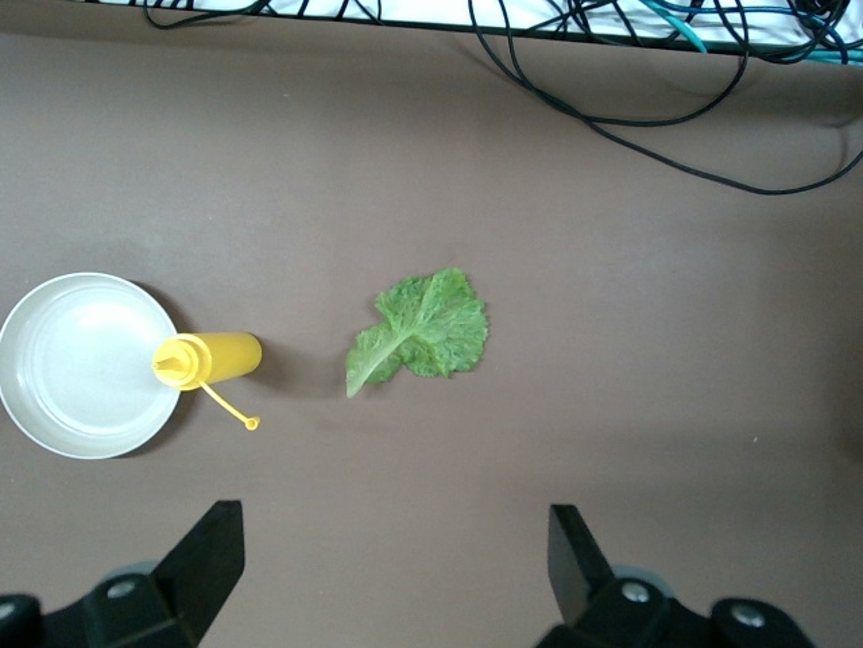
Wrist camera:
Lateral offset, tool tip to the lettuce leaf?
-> Right by 0.013 metres.
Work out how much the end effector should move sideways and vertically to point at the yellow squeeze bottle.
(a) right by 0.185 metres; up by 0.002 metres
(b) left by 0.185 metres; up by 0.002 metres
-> b
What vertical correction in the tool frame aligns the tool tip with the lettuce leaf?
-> Up by 0.009 metres.
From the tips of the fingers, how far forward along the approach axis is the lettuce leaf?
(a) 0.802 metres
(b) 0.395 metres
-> b
